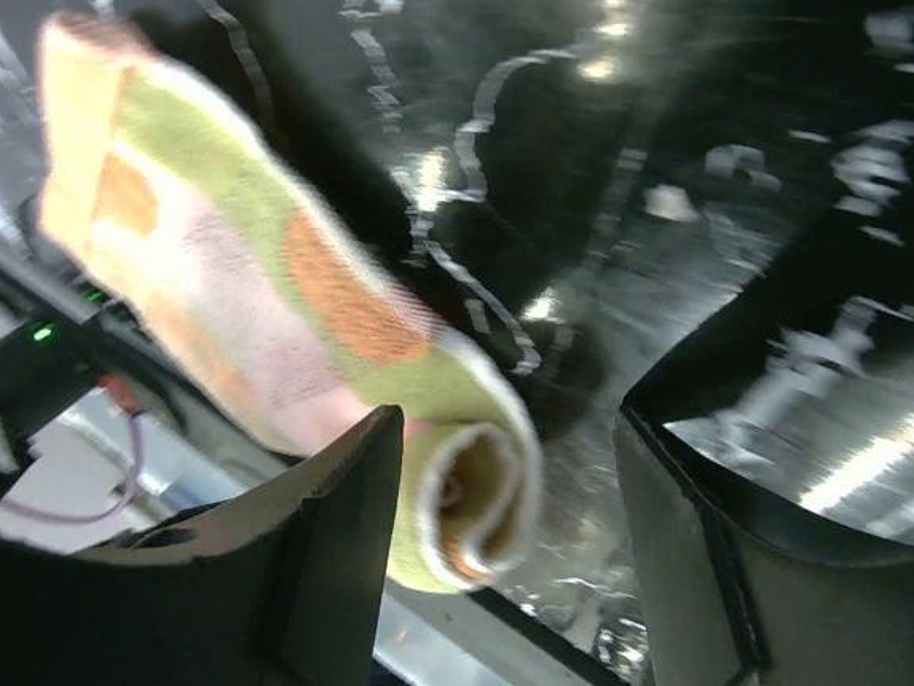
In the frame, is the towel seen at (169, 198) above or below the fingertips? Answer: Above.
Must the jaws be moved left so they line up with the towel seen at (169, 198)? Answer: Yes.
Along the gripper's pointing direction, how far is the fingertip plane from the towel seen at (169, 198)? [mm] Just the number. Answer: 58
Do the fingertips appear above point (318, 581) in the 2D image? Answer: Yes.
